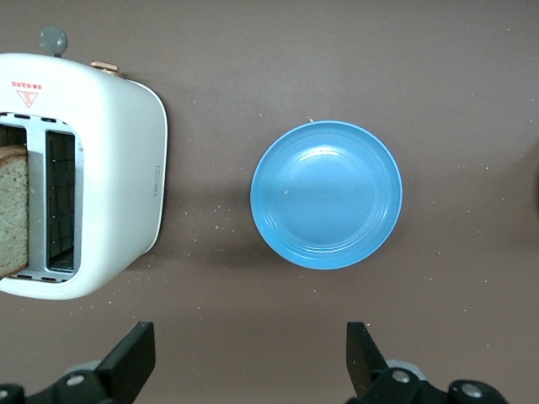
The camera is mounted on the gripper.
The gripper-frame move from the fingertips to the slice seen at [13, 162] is 204mm to the left, 89mm up and 112mm forward.
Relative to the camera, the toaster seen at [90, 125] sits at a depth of 275mm.
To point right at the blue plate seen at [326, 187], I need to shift 83mm to the right and 63mm up.
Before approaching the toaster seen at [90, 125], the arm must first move 144mm to the left and 120mm up.
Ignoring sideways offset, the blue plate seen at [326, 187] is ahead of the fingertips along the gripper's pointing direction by 285mm.
